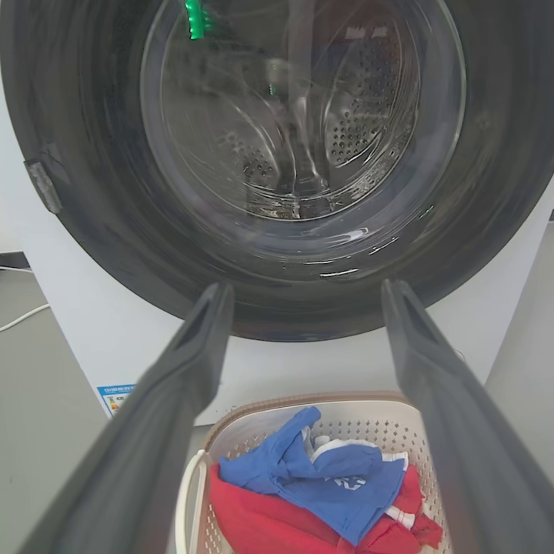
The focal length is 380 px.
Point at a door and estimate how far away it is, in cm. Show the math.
Pixel: (88, 193)
Edges: (28, 171), (551, 171)
Apparent size = 551 - 28 = 523 px
Physical size ≈ 47.7 cm
Depth = focal length × physical size / apparent size = 380 × 47.7 / 523 = 34.7 cm
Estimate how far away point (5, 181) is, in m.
0.35
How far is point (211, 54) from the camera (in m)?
0.35
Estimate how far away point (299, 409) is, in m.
0.49
